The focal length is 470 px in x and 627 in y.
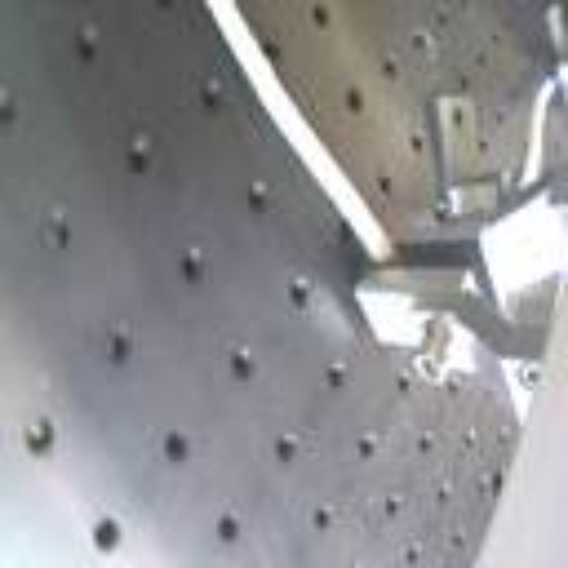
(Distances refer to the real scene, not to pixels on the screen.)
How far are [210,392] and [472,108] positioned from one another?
0.497 feet

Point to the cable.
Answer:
(299, 122)

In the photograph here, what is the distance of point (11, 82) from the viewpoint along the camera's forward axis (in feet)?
0.30

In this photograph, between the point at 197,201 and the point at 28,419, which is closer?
the point at 28,419

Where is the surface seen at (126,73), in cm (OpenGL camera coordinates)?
(-3.8, 3.9, -10.7)

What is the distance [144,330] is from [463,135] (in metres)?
0.15

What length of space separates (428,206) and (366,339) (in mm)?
52

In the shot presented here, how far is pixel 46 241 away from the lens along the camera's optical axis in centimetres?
9.6

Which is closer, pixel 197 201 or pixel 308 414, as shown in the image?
pixel 197 201

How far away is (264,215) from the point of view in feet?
0.43

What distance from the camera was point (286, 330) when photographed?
13.6 centimetres

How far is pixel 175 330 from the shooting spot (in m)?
0.12

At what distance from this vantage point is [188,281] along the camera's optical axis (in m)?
0.12

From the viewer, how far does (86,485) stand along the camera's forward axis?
3.94 inches

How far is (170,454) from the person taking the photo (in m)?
0.11

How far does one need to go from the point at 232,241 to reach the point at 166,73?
38 millimetres

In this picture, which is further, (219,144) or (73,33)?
(219,144)

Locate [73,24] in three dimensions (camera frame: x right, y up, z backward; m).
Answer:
(-0.049, 0.047, -0.099)
